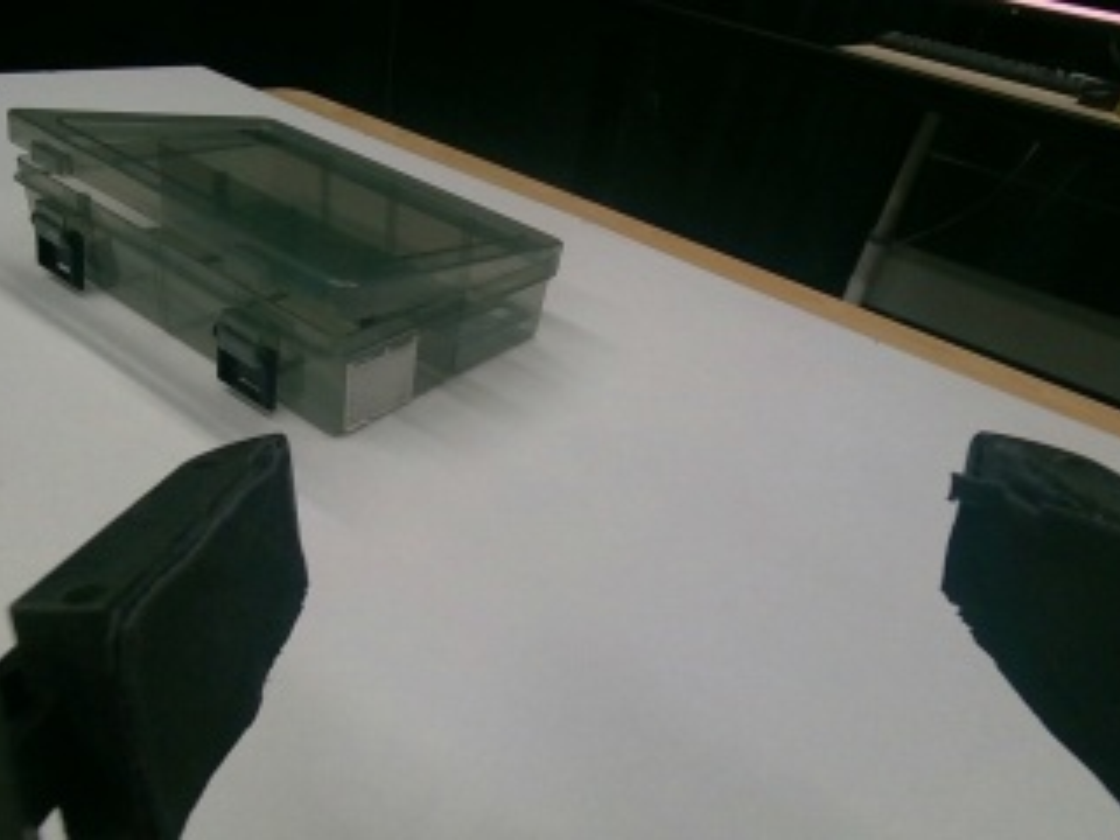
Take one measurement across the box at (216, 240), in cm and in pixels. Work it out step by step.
Actual span ~ 21.4 cm
Opposite edges: (19, 157), (493, 357)
Span in pixels = sqrt((493 - 19)**2 + (357 - 157)**2) = 514 px
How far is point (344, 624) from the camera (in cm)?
20.5
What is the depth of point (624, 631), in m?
0.223
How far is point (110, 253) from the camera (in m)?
0.305
